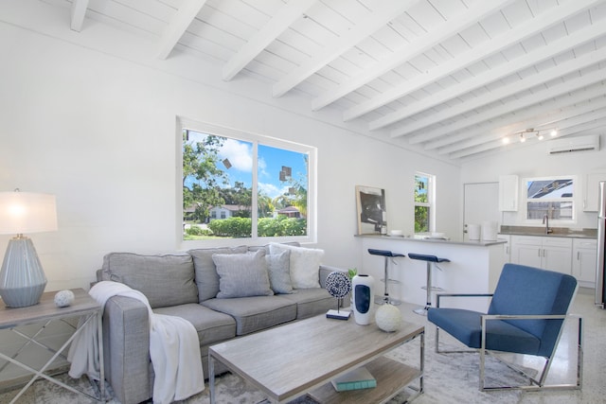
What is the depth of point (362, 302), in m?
2.244
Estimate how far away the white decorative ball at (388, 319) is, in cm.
211.1
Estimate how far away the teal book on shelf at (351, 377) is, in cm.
193.9
